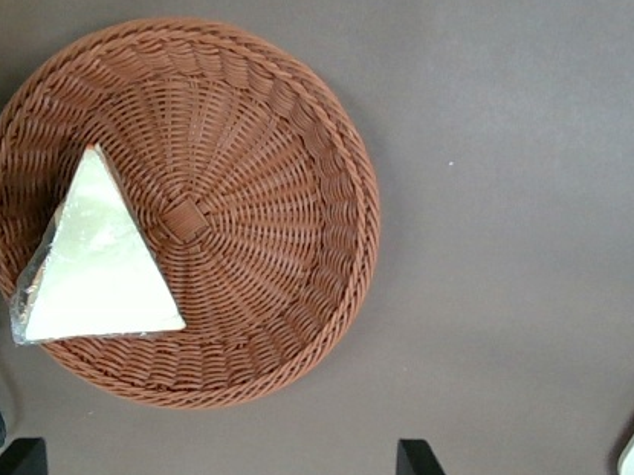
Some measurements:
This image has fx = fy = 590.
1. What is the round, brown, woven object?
A wicker basket
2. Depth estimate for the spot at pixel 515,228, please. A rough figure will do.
Around 489 millimetres.
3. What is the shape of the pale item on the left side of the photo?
The pale item is triangular.
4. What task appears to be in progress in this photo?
Placing or picking up an item
